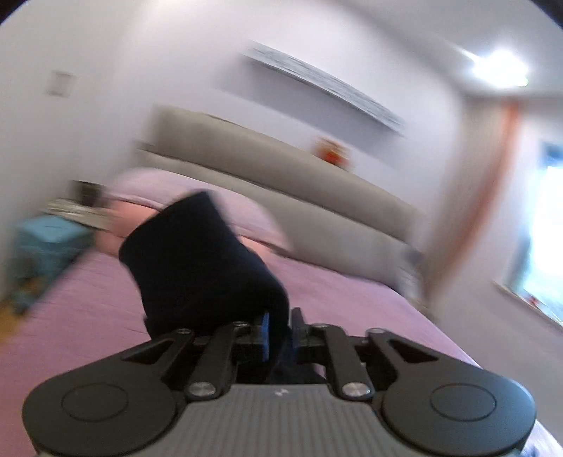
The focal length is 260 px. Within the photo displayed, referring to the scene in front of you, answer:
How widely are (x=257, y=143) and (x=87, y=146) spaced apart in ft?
3.65

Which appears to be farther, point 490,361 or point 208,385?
point 490,361

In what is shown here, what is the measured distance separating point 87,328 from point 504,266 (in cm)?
226.5

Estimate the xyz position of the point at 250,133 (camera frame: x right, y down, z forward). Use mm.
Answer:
(-163, -659, 1372)

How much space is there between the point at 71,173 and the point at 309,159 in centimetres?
155.0

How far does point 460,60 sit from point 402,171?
1.27 metres

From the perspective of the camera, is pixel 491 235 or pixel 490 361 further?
pixel 491 235

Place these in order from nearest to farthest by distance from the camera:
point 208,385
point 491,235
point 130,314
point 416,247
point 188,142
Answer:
point 208,385
point 130,314
point 188,142
point 491,235
point 416,247

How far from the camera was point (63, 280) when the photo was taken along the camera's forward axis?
1.735ft

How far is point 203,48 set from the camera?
1.24 m

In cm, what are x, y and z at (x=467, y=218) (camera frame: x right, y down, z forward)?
(150.6, -25.4, 170.4)

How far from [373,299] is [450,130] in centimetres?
175.0

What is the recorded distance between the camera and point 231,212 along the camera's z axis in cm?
98.1

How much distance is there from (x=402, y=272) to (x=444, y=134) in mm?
1301

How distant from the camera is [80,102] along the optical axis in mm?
1028

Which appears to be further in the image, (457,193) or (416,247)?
(416,247)

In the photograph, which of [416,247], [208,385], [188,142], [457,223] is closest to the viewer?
[208,385]

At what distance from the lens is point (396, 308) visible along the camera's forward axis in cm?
135.0

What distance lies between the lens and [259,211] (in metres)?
1.08

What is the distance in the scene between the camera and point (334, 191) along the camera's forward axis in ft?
5.06

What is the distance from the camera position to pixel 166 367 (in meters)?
0.07

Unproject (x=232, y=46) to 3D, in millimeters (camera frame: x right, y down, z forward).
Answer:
(-296, -1285, 1276)

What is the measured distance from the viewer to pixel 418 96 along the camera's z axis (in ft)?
5.43
